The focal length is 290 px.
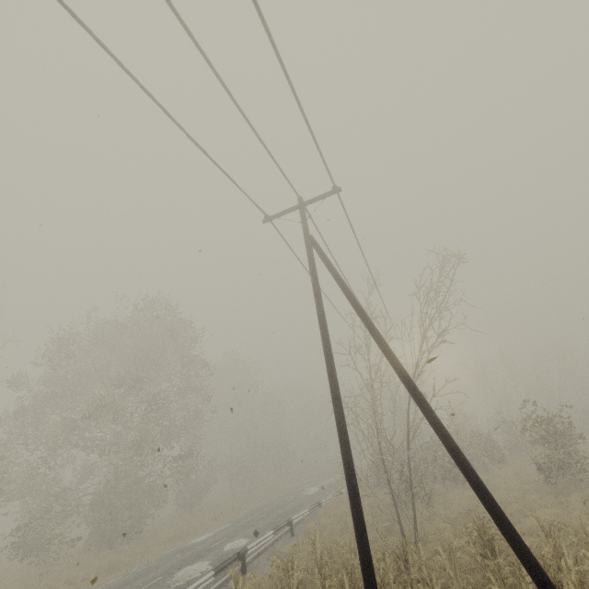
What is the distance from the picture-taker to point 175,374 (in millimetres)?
25891

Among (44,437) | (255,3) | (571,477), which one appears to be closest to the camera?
(255,3)

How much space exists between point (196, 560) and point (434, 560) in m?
11.9

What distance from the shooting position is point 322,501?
22016mm

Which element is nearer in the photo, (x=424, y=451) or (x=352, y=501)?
(x=352, y=501)

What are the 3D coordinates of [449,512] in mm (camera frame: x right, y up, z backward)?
(7643, -10728, -14516)

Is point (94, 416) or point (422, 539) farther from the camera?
point (94, 416)

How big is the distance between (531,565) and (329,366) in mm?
5090

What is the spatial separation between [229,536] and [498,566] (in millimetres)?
16101

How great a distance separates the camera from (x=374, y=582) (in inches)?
238

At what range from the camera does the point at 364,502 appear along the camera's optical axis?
20.2 m

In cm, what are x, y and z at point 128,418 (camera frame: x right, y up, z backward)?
(-1137, -847, -2016)

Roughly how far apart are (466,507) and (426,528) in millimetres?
2786

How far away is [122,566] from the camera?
17.5 metres

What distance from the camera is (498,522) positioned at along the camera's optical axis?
555 cm

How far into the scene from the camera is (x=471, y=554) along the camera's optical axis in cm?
1052

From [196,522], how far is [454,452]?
2881cm

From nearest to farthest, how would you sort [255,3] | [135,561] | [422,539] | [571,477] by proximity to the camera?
[255,3]
[422,539]
[571,477]
[135,561]

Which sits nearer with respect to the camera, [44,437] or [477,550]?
[477,550]
